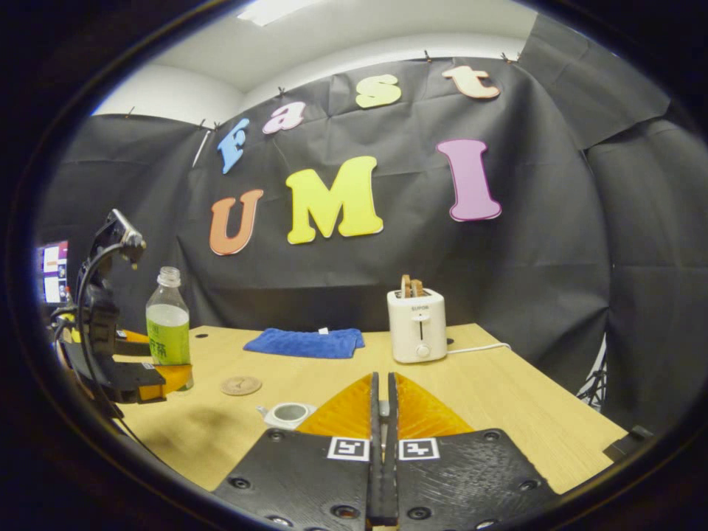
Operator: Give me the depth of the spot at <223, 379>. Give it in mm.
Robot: About 430 millimetres from the camera.
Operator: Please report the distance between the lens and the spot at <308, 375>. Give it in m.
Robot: Looks like 0.476 metres.
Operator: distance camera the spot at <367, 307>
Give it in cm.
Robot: Close to 79.2 centimetres.
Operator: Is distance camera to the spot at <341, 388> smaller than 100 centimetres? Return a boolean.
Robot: true
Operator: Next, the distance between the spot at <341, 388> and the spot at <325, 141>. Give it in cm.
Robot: I get 98.4 centimetres.
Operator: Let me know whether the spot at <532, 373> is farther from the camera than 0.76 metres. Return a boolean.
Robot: false
